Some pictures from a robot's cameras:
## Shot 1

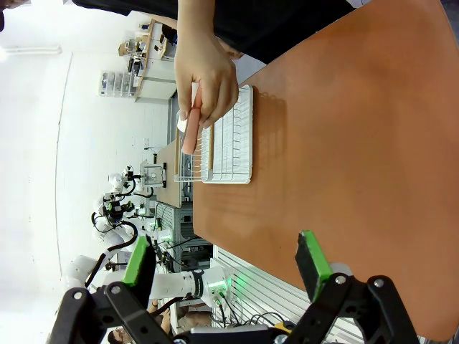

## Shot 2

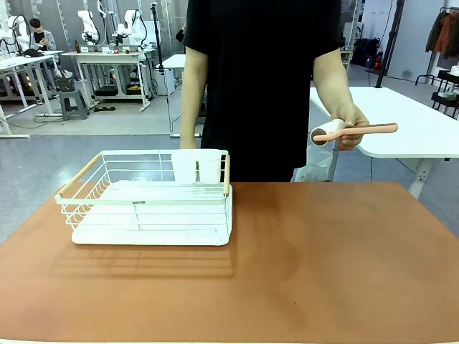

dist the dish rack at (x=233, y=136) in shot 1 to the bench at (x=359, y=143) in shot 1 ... 526 millimetres
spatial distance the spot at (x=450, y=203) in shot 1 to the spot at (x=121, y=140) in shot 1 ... 6032 millimetres
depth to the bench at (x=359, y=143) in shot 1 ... 434 millimetres
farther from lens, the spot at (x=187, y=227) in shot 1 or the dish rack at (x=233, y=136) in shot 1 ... the spot at (x=187, y=227) in shot 1
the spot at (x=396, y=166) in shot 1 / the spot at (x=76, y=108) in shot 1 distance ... 6091 millimetres
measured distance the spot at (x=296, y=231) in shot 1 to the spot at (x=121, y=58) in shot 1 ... 6205 millimetres
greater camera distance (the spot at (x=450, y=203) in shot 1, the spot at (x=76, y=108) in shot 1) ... the spot at (x=76, y=108) in shot 1
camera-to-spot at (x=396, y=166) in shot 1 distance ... 362 millimetres
